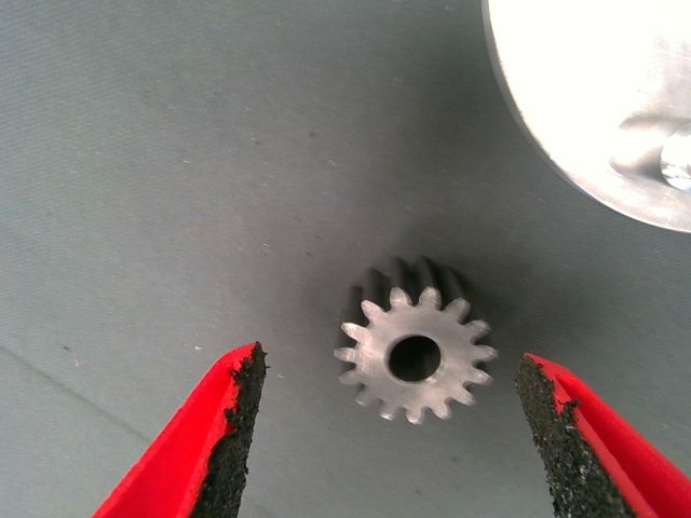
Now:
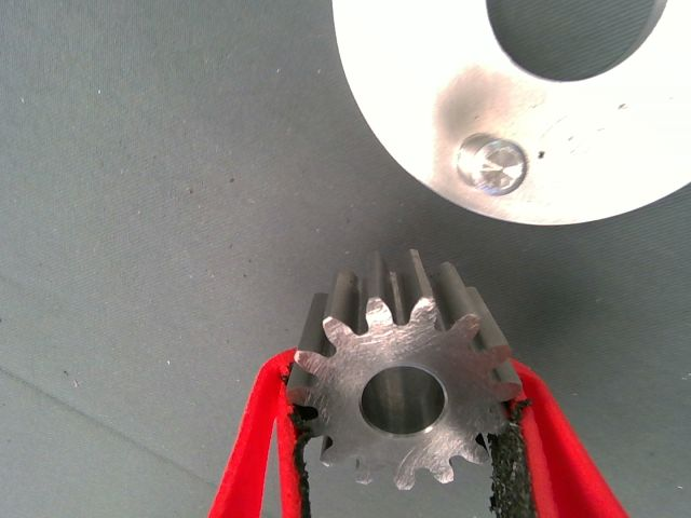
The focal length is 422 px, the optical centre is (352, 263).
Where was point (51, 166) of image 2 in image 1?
[76, 89]
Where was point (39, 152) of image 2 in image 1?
[62, 68]
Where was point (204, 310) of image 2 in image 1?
[251, 290]
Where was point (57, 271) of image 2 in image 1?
[69, 224]
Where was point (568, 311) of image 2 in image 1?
[677, 332]
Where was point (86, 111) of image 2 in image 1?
[133, 21]
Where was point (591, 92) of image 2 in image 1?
out of view
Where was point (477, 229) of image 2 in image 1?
[598, 228]
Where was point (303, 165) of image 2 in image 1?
[406, 126]
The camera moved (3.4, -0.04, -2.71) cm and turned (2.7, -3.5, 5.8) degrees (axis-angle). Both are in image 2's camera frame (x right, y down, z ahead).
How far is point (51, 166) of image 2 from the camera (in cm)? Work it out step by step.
Match in image 1: (76, 89)
Lens distortion: small
Without the rotation = (76, 89) rotated by (-2.7, 3.5, -5.8) degrees = (101, 144)
Parallax in x = 101 - 51 = 50 px
Pixels from centre = 101 - 352 = -251 px
Depth = (focal length * move right - pixels from centre * move ahead) / parallax = (422 * 3.4 - (-251) * (-2.71)) / 50 = (1434.8 - 680.21) / 50 = 754.59 / 50 = 15.1 cm
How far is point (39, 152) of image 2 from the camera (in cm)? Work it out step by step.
Match in image 1: (62, 68)
Lens distortion: small
Without the rotation = (62, 68) rotated by (-2.7, 3.5, -5.8) degrees = (87, 126)
Parallax in x = 87 - 39 = 48 px
Pixels from centre = 87 - 352 = -265 px
Depth = (focal length * move right - pixels from centre * move ahead) / parallax = (422 * 3.4 - (-265) * (-2.71)) / 48 = (1434.8 - 718.15) / 48 = 716.65 / 48 = 14.9 cm
